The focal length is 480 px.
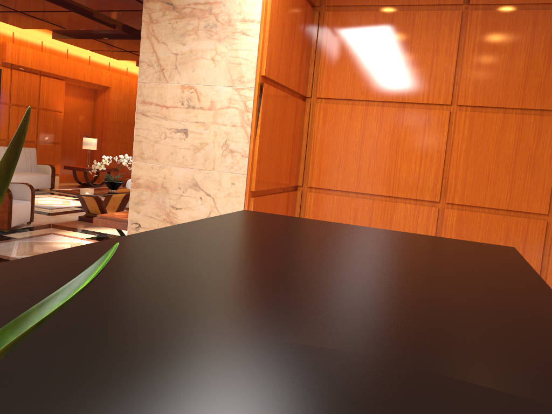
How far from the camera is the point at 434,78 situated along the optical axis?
392cm

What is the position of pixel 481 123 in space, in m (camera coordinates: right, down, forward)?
(1.64, -0.52, 3.82)

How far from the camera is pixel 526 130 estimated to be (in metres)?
3.72

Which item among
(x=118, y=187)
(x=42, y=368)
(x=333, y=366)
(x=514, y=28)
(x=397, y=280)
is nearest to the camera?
(x=42, y=368)

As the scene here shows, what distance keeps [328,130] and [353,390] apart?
151 inches

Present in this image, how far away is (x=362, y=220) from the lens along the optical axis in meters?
4.17

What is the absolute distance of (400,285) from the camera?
3.00 ft

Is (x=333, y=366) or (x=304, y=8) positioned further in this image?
(x=304, y=8)

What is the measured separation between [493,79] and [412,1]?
0.92 m

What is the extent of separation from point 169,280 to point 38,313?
56 cm

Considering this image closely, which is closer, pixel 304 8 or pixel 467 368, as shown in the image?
pixel 467 368

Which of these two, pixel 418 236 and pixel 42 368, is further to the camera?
pixel 418 236

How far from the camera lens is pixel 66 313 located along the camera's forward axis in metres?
0.62

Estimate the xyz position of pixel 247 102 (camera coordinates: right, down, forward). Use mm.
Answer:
(-194, -584, 3275)

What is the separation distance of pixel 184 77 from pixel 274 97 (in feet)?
2.19

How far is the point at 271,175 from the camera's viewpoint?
3.63 metres

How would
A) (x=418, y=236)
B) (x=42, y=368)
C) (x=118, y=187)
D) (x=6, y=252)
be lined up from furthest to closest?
(x=118, y=187), (x=6, y=252), (x=418, y=236), (x=42, y=368)

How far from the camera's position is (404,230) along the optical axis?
4.06 m

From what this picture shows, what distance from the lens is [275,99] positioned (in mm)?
3537

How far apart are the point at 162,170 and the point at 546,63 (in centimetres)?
302

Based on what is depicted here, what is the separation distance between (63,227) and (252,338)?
23.1 ft

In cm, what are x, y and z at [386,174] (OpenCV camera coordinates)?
(95, -11, 408)

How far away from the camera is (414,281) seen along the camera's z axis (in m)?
0.95
